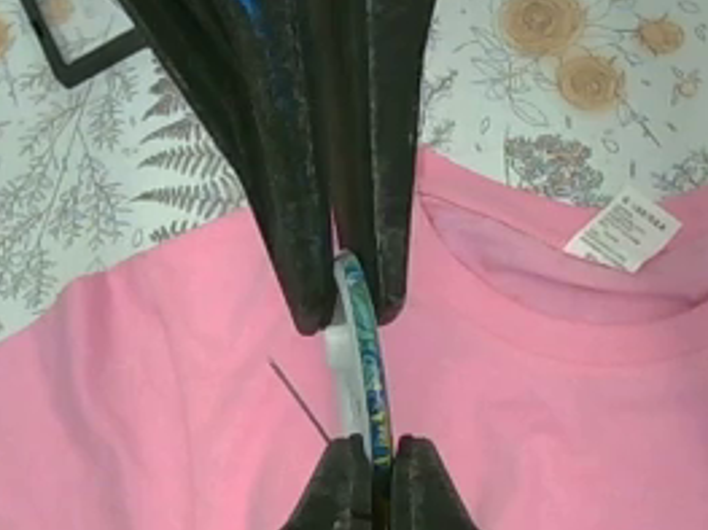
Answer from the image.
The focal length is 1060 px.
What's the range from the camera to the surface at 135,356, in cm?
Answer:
47
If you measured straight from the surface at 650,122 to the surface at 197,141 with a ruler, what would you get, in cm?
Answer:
21
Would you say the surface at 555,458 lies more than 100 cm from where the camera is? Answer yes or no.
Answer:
No
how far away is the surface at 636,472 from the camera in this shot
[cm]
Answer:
41
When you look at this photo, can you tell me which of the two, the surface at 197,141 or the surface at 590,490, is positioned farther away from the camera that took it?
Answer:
surface at 197,141
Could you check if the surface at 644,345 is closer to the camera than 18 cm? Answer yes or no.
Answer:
No
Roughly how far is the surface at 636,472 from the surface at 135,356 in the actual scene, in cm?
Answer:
22
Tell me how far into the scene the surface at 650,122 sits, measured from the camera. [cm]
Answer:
47
